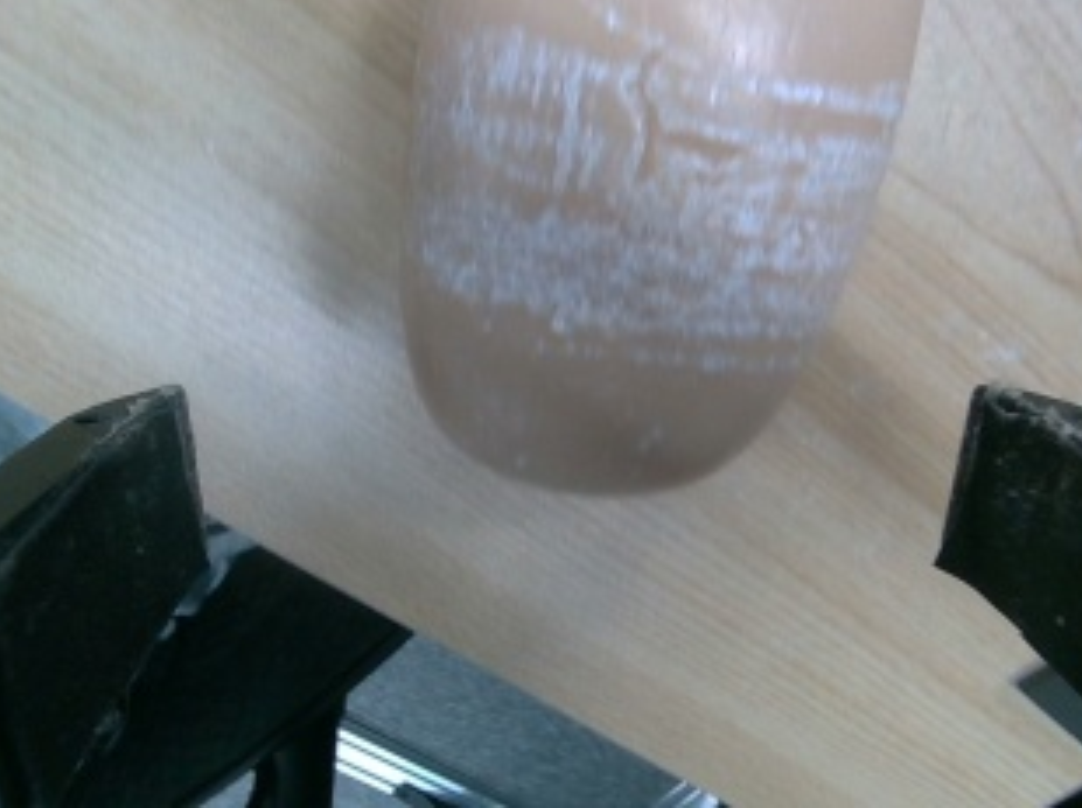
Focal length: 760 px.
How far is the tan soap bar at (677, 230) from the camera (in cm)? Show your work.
Real size ≈ 5.5 cm
Opposite edges: (407, 230), (863, 230)
Size in pixels = 863 - 407 = 456 px
Distance from the camera = focal length * real size / size in pixels = 760 * 5.5 / 456 = 9.2 cm
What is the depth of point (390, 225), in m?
0.114
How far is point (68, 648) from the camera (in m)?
0.066
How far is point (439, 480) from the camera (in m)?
0.134
